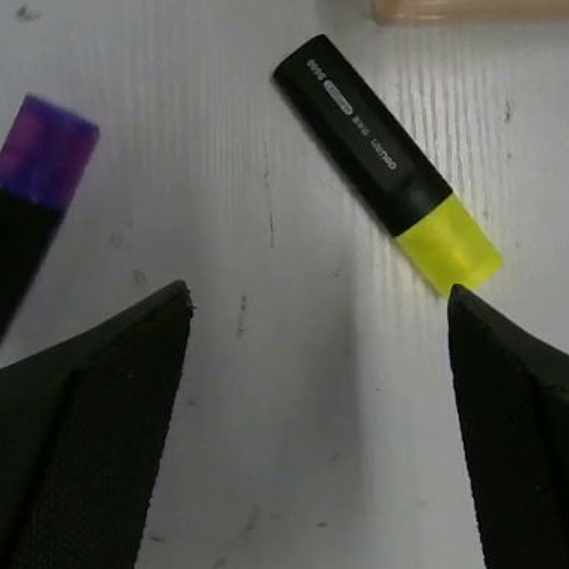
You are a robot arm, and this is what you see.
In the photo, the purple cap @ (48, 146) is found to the left of the gripper.
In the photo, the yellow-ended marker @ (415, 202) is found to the right of the gripper.
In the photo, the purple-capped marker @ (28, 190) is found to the left of the gripper.
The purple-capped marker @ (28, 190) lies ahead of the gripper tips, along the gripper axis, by 0.05 meters.
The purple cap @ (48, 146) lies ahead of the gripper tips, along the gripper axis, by 0.06 meters.
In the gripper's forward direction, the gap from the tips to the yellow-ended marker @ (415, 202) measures 0.06 meters.
